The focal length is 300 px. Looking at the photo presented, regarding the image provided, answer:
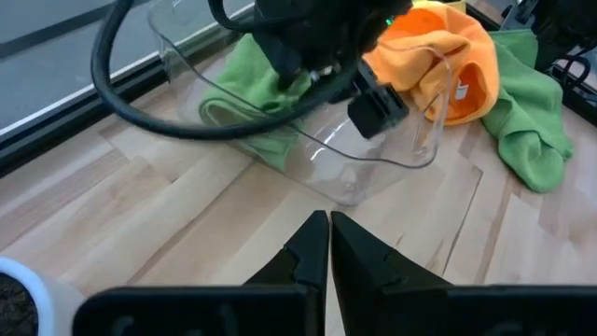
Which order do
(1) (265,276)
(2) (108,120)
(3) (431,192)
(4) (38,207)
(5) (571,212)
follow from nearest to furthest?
(1) (265,276), (4) (38,207), (2) (108,120), (3) (431,192), (5) (571,212)

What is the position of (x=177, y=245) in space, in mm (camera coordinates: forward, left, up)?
(251, 103, -63)

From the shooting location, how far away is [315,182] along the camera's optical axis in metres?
0.317

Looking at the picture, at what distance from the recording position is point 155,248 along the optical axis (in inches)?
9.66

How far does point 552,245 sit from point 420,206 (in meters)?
0.184

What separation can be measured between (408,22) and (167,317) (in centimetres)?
49.7

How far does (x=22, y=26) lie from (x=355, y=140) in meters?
1.506

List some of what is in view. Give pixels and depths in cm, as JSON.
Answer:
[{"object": "bin", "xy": [374, 160], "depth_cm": 35.1}]

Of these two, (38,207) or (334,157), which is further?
(334,157)

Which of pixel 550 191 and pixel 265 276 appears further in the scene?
pixel 550 191

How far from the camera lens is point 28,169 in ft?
0.811

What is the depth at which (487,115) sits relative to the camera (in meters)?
0.433

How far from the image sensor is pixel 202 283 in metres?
0.243

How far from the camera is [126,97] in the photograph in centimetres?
29.6

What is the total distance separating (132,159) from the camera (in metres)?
0.275

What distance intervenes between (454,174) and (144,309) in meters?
0.404

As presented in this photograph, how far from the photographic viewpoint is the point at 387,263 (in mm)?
67

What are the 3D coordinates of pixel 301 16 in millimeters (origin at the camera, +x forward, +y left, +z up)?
(182, 0, 94)
